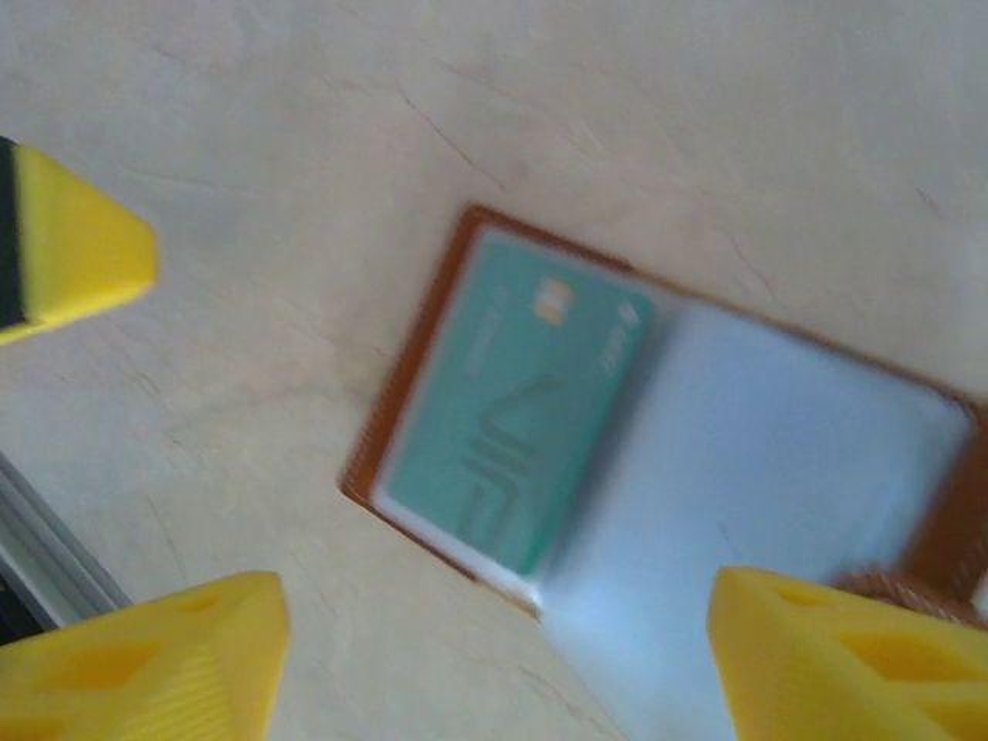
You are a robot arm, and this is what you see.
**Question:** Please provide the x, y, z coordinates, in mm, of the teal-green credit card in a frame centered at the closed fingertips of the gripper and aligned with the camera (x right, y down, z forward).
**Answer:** (15, -47, 78)

